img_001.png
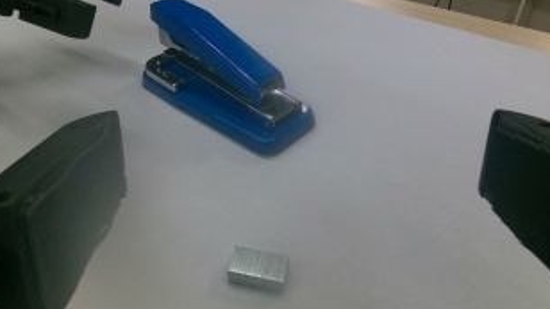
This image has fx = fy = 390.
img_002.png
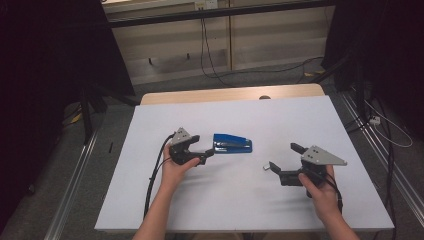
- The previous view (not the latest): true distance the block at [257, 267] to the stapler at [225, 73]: 11.9 cm
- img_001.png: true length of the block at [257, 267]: 2.4 cm
